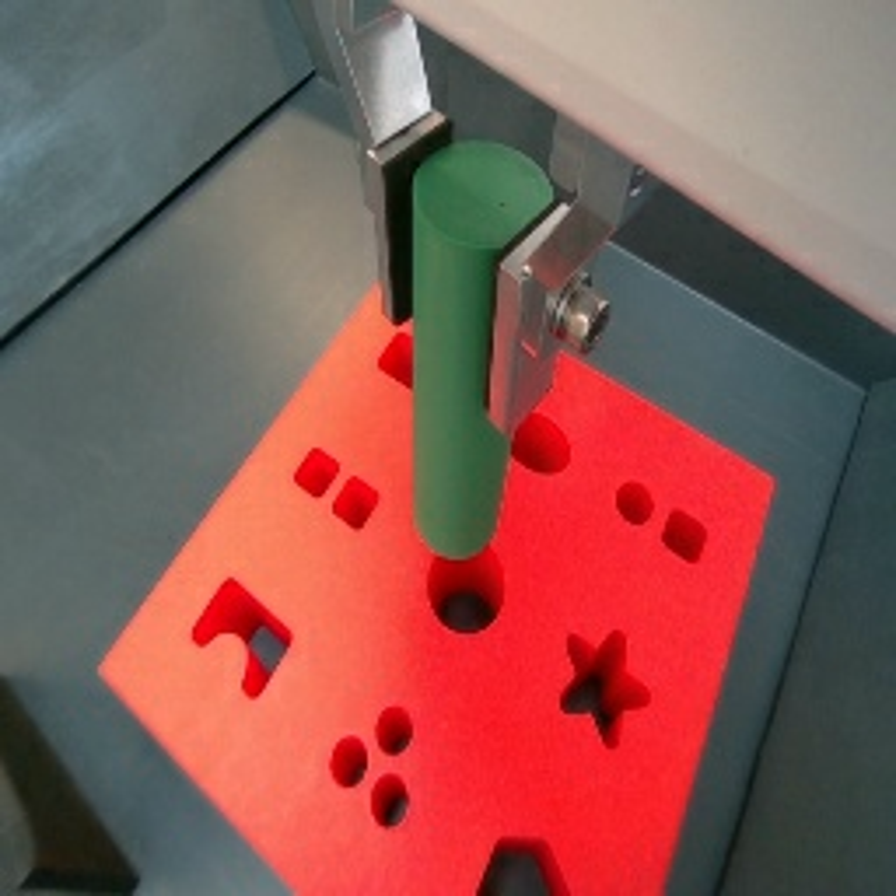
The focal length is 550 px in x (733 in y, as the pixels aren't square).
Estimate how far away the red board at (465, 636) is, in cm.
24.1
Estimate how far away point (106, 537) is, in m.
0.320
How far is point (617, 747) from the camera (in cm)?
21.9
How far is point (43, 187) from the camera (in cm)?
39.5
